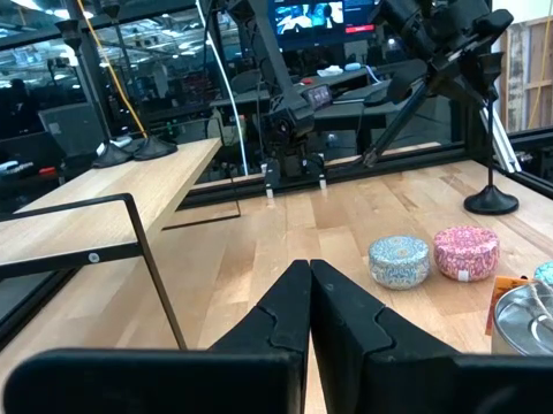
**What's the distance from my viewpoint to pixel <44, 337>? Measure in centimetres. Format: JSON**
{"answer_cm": 43.7}

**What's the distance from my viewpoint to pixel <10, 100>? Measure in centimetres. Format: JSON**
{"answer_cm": 283.1}

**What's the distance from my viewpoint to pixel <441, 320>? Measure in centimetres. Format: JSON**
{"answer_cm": 34.1}

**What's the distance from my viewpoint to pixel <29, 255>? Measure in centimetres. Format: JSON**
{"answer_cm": 27.5}

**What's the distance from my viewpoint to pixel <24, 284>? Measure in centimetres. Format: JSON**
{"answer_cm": 58.0}

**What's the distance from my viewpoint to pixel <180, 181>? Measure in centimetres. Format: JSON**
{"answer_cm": 40.2}

